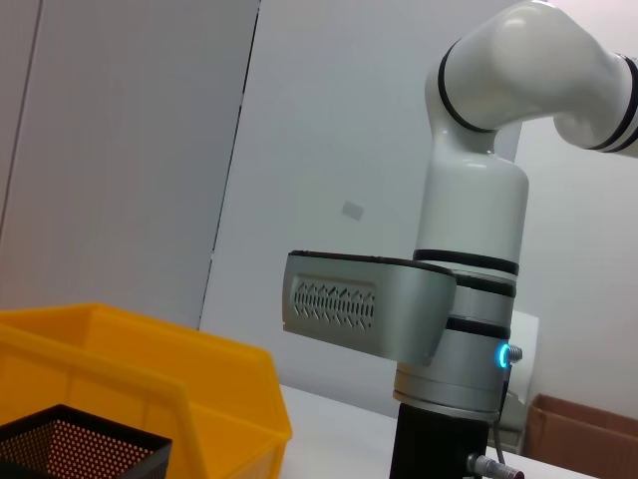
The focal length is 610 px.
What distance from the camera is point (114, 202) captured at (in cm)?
66.6

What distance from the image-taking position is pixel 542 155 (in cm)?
211.8

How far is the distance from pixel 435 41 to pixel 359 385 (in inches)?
19.39

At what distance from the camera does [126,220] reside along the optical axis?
0.69 m

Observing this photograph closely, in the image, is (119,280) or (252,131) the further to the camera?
(252,131)

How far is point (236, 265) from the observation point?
91.2 centimetres

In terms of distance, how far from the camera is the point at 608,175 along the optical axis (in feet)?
6.62

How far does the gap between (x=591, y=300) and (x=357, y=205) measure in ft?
4.75

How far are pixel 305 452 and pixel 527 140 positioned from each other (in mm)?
1874

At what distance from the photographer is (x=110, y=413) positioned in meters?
0.40

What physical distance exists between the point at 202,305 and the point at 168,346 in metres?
0.39

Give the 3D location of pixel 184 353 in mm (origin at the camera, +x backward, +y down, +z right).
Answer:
(-527, 96, -110)

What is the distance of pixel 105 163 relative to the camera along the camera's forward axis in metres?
0.64

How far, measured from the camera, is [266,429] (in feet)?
1.64

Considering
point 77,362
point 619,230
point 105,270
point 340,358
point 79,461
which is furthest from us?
point 619,230

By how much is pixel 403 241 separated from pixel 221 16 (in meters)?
0.39

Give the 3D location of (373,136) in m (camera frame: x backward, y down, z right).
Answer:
(-0.864, -0.151, 0.087)

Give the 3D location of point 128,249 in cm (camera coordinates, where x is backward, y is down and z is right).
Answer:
(-70.9, 0.9, -21.4)

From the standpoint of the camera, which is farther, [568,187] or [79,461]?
[568,187]

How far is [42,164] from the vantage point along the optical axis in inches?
21.91

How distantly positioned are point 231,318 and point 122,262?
24.8cm

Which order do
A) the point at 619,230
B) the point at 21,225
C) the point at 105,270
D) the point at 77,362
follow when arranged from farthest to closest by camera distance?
the point at 619,230 → the point at 105,270 → the point at 21,225 → the point at 77,362
